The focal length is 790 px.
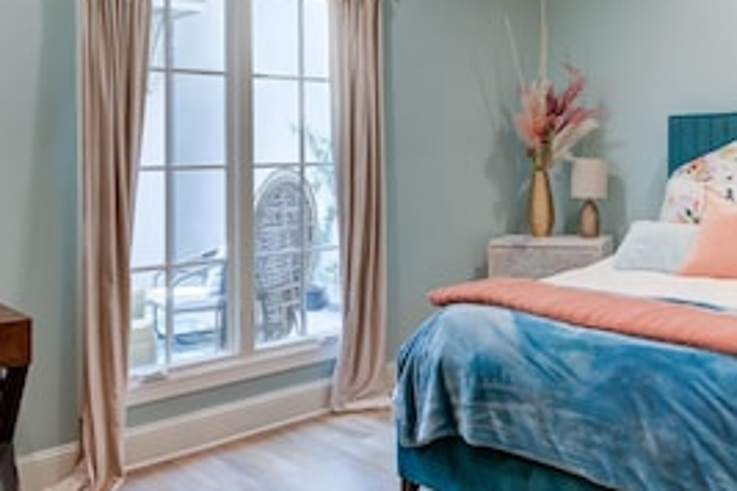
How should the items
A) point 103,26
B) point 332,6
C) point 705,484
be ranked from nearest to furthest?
point 705,484 → point 103,26 → point 332,6

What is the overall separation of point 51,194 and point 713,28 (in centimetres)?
341

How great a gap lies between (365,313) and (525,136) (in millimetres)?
1455

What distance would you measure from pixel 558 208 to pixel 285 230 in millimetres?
1904

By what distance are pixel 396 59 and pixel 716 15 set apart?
6.13ft

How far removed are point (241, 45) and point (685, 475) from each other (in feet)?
9.39

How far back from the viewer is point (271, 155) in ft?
13.7

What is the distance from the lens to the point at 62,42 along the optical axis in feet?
11.6

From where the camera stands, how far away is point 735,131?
3.97 metres

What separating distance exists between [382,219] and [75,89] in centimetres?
160

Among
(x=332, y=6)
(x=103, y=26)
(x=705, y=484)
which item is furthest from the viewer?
(x=332, y=6)

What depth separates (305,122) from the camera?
4.28 m

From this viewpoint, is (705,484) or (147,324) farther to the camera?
(147,324)

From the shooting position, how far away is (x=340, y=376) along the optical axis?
4378mm

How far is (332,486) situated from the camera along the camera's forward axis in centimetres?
349

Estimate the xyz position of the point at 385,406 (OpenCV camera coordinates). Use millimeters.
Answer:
(126, 832, 4420)

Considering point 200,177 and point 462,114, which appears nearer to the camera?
point 200,177

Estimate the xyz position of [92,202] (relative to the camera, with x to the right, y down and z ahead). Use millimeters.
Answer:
(-1086, -204, 3530)

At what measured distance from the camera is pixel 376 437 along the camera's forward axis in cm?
402

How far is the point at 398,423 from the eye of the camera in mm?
3229

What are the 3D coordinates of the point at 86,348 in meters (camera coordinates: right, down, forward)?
(-1.10, 0.39, 3.62)

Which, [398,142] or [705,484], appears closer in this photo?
[705,484]

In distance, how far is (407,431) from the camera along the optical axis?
3168 millimetres
